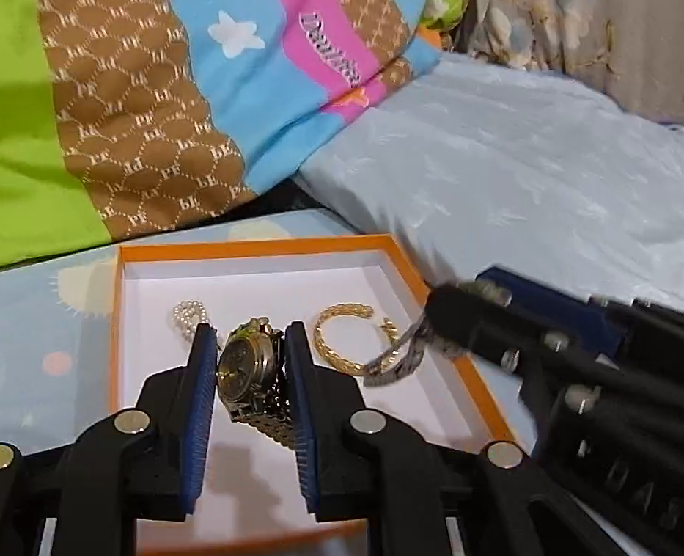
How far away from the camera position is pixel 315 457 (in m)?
0.08

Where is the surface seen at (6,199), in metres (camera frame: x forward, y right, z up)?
(0.302, -0.282, 0.060)

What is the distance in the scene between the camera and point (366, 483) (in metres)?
0.07

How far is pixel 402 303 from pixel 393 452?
0.879 feet

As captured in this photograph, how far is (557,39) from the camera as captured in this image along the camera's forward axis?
2.881ft

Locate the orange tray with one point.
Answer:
[160,359]

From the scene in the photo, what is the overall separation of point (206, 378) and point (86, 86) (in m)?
0.34

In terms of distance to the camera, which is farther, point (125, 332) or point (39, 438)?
point (125, 332)

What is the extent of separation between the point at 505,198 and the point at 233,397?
391mm

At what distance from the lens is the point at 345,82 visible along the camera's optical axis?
0.49 metres

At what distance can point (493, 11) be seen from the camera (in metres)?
0.91

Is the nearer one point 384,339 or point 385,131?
point 384,339

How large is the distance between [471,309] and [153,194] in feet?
1.05

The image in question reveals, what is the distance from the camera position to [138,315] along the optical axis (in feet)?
0.91

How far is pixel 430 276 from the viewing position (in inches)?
13.86

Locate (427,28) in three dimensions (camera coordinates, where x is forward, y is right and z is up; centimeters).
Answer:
(81.9, 19.7, 49.9)

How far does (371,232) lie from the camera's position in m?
0.39

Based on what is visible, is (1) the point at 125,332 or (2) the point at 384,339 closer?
(1) the point at 125,332

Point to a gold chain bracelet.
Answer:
(342, 331)
